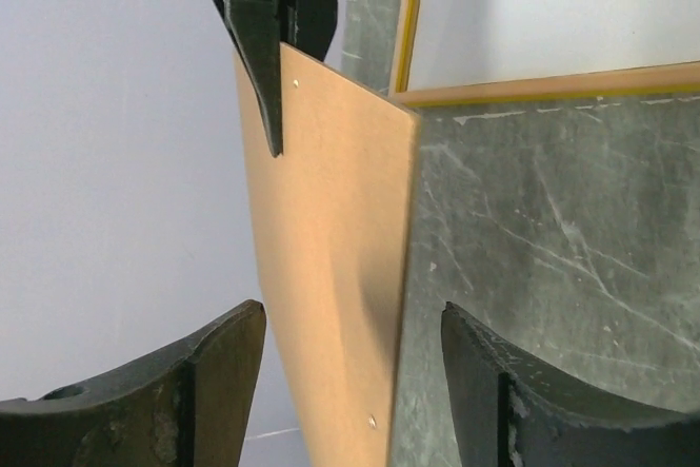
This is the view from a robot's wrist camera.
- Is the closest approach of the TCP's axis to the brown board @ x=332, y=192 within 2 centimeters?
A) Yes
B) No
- A
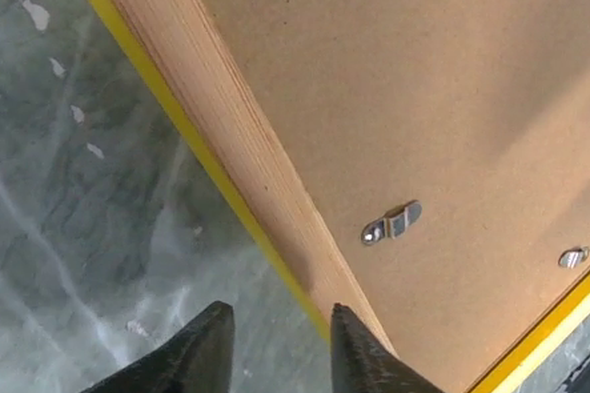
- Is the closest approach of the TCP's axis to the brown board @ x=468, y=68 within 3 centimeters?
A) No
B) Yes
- A
